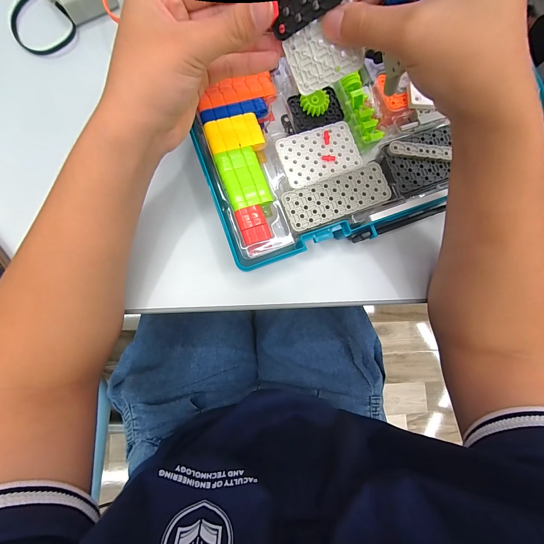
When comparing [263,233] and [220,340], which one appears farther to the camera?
[220,340]

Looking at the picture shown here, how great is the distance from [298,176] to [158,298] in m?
0.179

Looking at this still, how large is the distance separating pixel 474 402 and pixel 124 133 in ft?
1.115

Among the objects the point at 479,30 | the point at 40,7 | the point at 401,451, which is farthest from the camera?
the point at 40,7

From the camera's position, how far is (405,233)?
0.946 ft

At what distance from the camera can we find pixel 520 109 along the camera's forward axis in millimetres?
150

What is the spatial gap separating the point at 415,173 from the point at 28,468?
373 millimetres

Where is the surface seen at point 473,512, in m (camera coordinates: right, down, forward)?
(0.122, 0.146, 0.159)

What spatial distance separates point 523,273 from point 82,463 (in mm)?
358

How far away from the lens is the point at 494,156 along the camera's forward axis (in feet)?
0.555

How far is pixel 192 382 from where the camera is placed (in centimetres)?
36.6

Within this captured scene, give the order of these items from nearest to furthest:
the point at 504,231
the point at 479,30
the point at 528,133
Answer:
the point at 479,30 → the point at 528,133 → the point at 504,231

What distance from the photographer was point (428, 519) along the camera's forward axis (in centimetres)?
16.5

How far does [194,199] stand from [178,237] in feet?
0.138

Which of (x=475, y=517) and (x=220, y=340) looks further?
(x=220, y=340)

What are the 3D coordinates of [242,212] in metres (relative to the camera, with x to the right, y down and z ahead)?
(-0.027, -0.054, 0.236)

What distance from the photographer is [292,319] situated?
40.5 centimetres

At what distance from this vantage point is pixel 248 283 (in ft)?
0.883

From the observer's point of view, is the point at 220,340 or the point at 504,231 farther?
the point at 220,340

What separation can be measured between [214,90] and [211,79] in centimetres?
3.3

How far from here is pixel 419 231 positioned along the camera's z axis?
0.287 meters

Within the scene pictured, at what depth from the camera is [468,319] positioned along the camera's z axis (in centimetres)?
23.1

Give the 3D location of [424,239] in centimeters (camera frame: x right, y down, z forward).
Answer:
(16.6, -3.6, 28.5)
